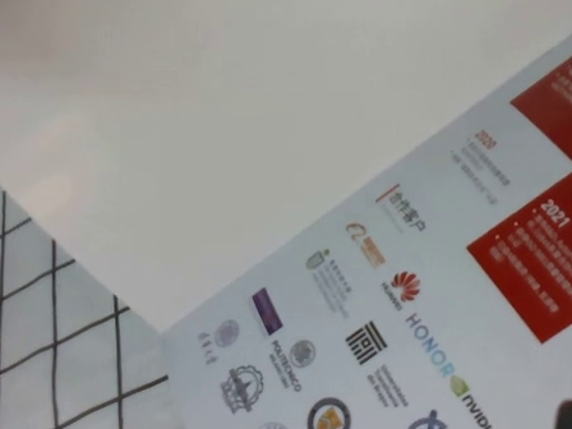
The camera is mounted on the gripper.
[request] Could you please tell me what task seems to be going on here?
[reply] Possibly handling a brochure
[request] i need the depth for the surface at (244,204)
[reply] Approximately 36.6 centimeters
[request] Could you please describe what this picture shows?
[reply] It shows a tilted close-up of a printed sheet with company and university logos and red text boxes, next to a large blank white area, with a white surface crossed by dark grid lines at the lower left.
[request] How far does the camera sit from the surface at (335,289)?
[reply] Approximately 31.0 centimeters
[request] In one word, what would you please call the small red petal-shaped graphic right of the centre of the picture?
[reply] Logo
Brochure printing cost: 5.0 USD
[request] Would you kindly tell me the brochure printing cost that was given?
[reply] The brochure printing cost is 5.0 USD.
